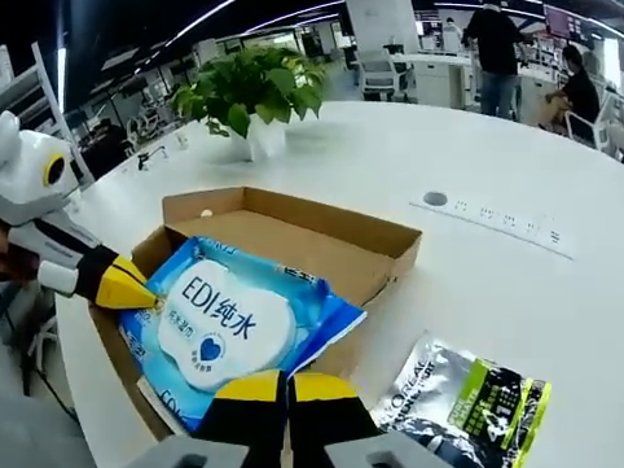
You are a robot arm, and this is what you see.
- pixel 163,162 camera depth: 37.7 inches
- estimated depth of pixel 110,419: 8.0 inches
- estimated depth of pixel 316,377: 3.8 inches
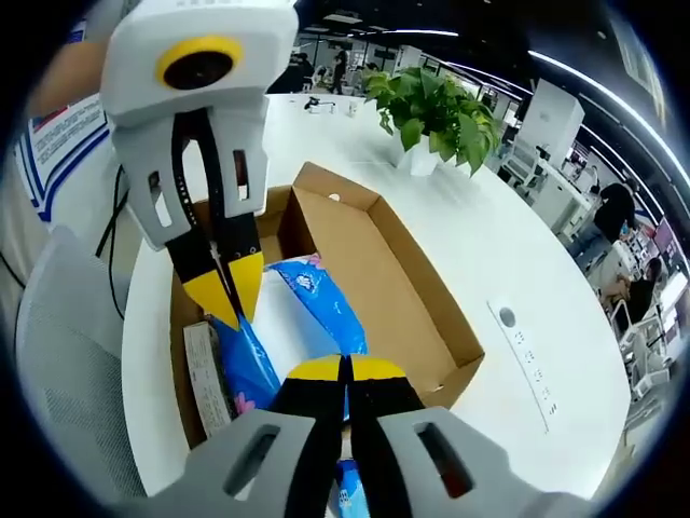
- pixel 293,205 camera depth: 11.4 inches
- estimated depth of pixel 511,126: 139.4 inches
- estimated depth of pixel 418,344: 8.8 inches
